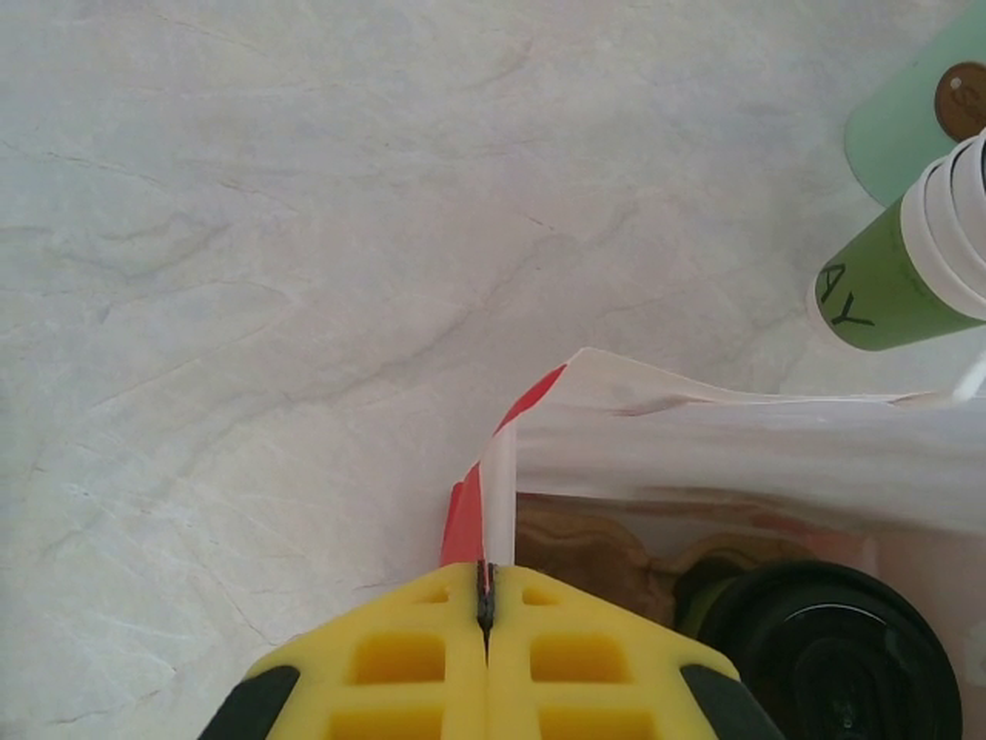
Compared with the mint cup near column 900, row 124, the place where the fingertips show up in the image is lower.
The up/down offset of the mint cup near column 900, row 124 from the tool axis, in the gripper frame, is 47 millimetres up.
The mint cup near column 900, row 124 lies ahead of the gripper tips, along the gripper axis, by 344 millimetres.
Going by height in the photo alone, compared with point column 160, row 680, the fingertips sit higher.
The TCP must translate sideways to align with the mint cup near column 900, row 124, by 266 millimetres to the right.
